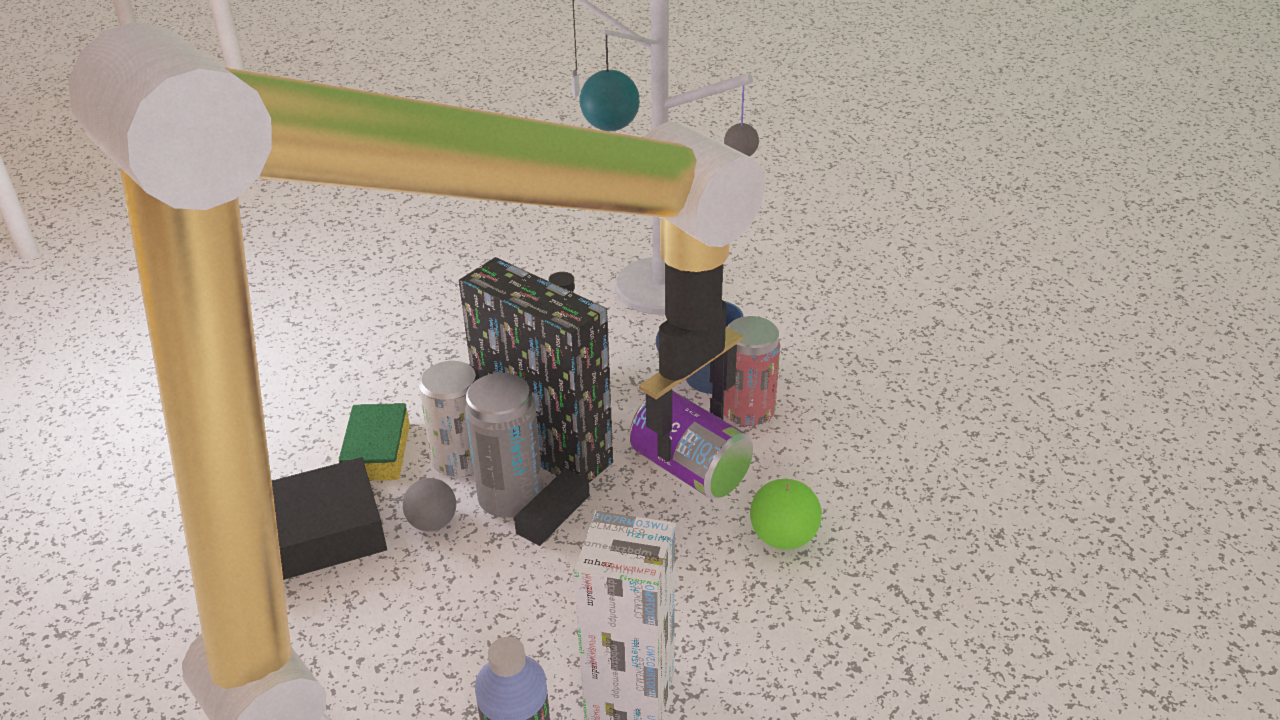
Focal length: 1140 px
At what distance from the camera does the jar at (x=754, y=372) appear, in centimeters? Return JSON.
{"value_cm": 130}
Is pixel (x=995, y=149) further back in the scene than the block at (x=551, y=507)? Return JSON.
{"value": true}
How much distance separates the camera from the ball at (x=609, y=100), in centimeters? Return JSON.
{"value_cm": 123}
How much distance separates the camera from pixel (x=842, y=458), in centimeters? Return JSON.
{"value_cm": 131}
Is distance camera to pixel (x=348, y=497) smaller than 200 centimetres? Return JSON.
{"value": true}
